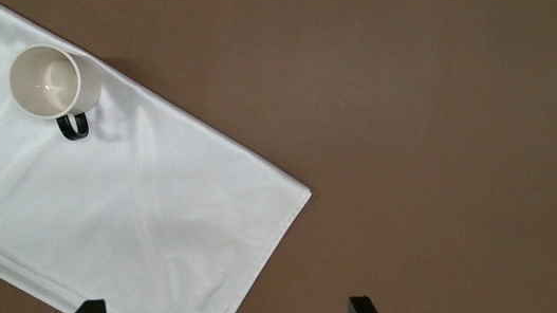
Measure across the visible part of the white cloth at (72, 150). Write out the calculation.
Physical span ~ 35.3 cm
Edge pixels: (3, 277), (115, 72)
Apparent span = sqrt((115 - 3)**2 + (277 - 72)**2) = 234 px
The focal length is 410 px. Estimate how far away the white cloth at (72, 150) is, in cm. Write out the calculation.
Distance = focal length * physical span / apparent span = 410 * 35.3 / 234 = 61.9 cm
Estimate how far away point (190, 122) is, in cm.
59.5
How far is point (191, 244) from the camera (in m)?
0.611
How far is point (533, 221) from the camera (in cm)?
61.2
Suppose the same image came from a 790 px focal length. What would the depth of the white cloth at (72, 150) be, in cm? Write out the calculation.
Distance = focal length * physical span / apparent span = 790 * 35.3 / 234 = 119.2 cm
